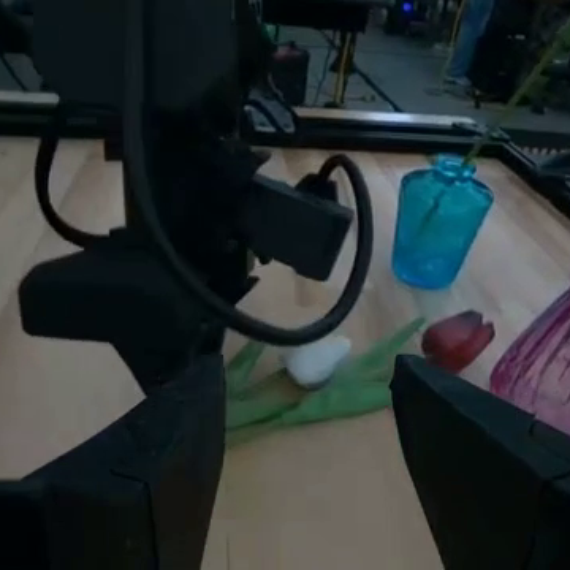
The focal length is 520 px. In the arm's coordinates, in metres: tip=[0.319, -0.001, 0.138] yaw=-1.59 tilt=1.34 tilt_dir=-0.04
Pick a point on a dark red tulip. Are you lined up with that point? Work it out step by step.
Dark red tulip: at (456, 339)
Spot straight below the gripper: below the image
Gap right in the image ≈ 0.117 m
Gap up in the image ≈ 0.168 m
Image right, in the arm's axes = (cos(yaw), sin(yaw)) = (cos(-1.59), sin(-1.59)) = (-0.019, -1.000)
Image up, in the arm's axes = (-sin(yaw), cos(yaw)) = (1.000, -0.019)
Move = gap right × image right + gap up × image up = 0.117 × (-0.019, -1.000) + 0.168 × (1.000, -0.019) = (0.166, -0.120) m
Goal = tip + move = (0.319, -0.001) + (0.166, -0.120) = (0.485, -0.121) m
Distance to move = √(0.166² + (-0.120)²) = 0.205 m
Lined up (within 0.02 m)? 0.205 ≥ 0.02, so no
